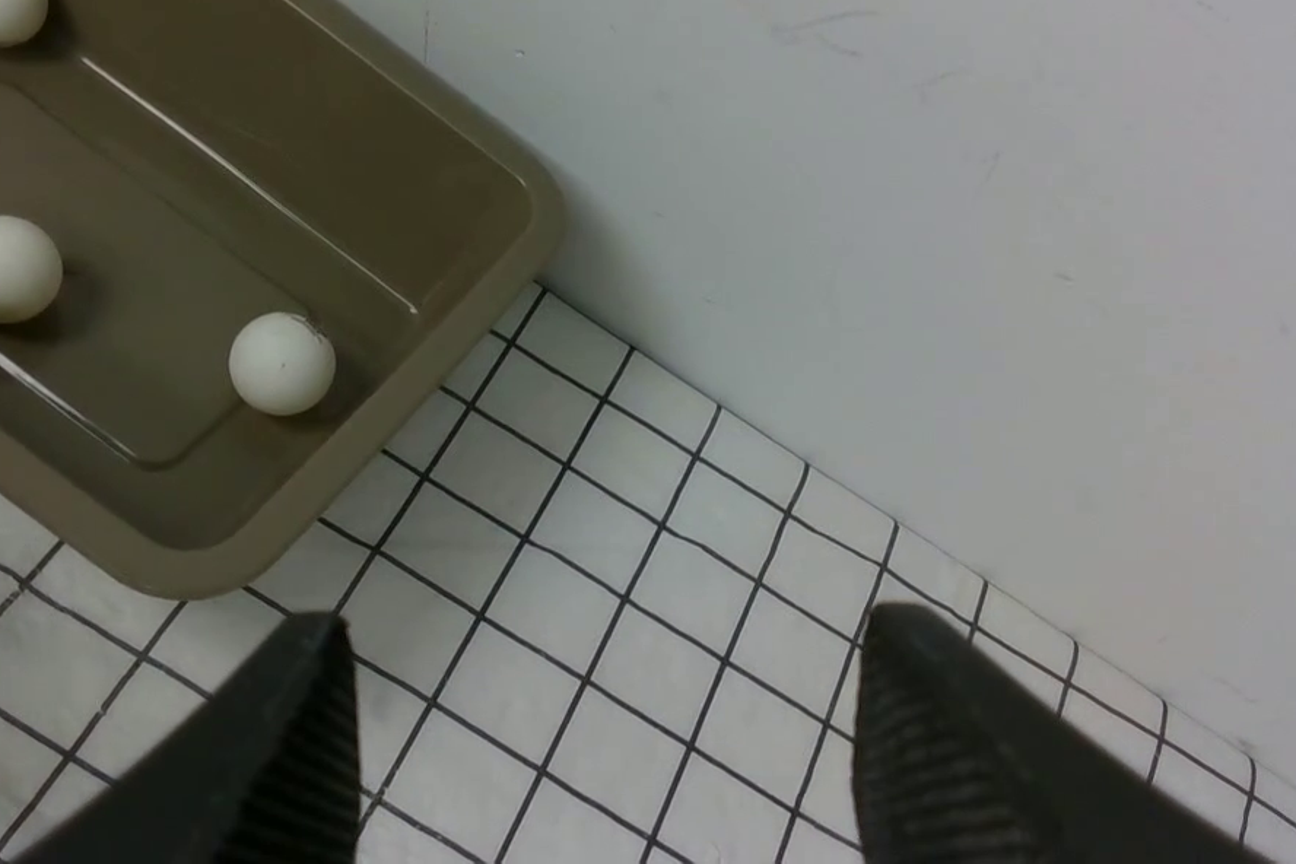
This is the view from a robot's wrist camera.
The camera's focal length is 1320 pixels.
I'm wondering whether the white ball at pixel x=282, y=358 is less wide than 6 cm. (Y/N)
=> Y
